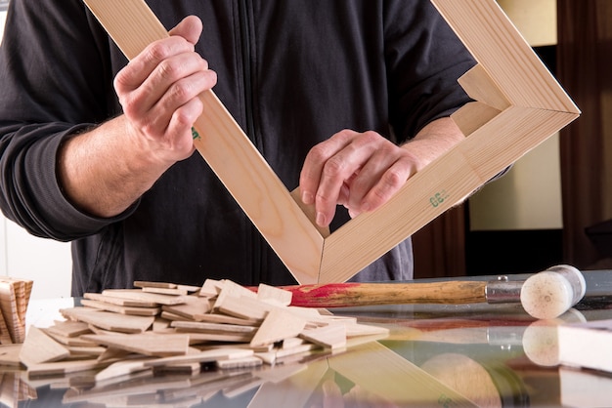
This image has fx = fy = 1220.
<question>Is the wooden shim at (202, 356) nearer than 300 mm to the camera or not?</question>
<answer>No.</answer>
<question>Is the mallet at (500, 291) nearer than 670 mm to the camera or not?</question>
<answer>No.</answer>
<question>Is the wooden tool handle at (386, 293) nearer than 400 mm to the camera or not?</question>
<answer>No.</answer>
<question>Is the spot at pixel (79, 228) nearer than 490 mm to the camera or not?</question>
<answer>No.</answer>
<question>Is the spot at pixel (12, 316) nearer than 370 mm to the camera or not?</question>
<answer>No.</answer>
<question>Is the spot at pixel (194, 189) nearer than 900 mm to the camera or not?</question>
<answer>No.</answer>
